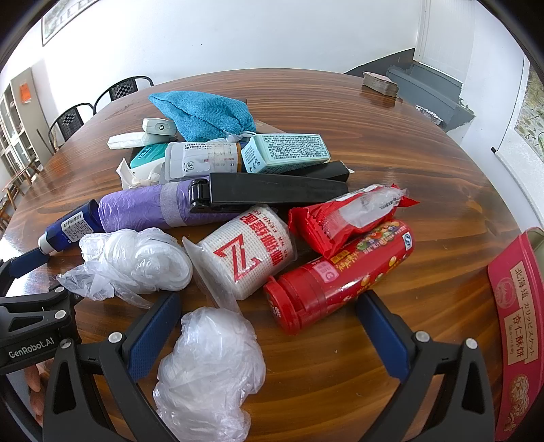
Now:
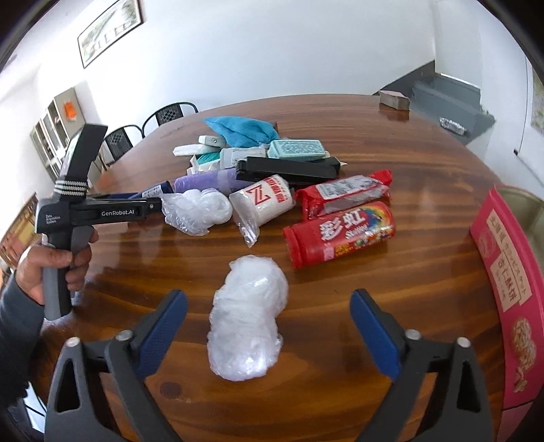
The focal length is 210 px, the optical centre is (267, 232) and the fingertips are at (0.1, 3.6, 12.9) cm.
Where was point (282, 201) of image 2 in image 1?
[279, 261]
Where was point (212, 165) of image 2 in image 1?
[153, 169]
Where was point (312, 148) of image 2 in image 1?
[312, 148]
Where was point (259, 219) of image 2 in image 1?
[240, 296]
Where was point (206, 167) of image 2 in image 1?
[145, 174]
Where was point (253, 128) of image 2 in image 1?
[218, 109]
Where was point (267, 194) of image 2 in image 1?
[255, 256]
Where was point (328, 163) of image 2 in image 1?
[335, 171]
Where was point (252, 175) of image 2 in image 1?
[220, 207]
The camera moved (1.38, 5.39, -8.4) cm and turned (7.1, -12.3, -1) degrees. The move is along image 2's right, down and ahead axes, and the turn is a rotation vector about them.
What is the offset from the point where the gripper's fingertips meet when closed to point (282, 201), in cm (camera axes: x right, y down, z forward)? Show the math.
Match in image 1: (279, 261)
Lens distortion: small
Corrected for the turn = (279, 261) rotated by (-7.1, 12.3, 1) degrees = (326, 290)
Disparity in y = 290 - 201 = 89 px
Pixels from centre = 290 - 232 = 58 px
Depth = (focal length · move down - pixels from centre · move ahead) / disparity = (210 · 5.39 - 58 · (-8.4)) / 89 = (1131.9 - (-487.2)) / 89 = 1619.1 / 89 = 18.2 cm
Right of the camera = (x - centre x) · depth / focal length = (282 - 267) · 18.2 / 210 = 1.3 cm
Down from the camera = (y - centre y) · depth / focal length = (201 - 232) · 18.2 / 210 = -2.7 cm
From the fingertips = (right, down, depth) - fingertips = (1.3, -2.7, 18.2) - (0.1, 3.6, 12.9) = (1.2, -6.3, 5.3) cm
Between the fingers? no
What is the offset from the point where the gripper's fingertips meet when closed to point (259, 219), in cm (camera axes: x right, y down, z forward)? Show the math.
Match in image 1: (240, 296)
Lens distortion: small
Corrected for the turn = (240, 296) rotated by (-7.1, 12.3, 1) degrees = (284, 325)
Disparity in y = 325 - 219 = 106 px
Pixels from centre = 325 - 232 = 93 px
Depth = (focal length · move down - pixels from centre · move ahead) / disparity = (210 · 5.39 - 93 · (-8.4)) / 106 = (1131.9 - (-781.2)) / 106 = 1913.1 / 106 = 18.0 cm
Right of the camera = (x - centre x) · depth / focal length = (259 - 267) · 18.0 / 210 = -0.7 cm
Down from the camera = (y - centre y) · depth / focal length = (219 - 232) · 18.0 / 210 = -1.1 cm
From the fingertips = (right, down, depth) - fingertips = (-0.7, -1.1, 18.0) - (0.1, 3.6, 12.9) = (-0.8, -4.7, 5.1) cm
Between the fingers? no
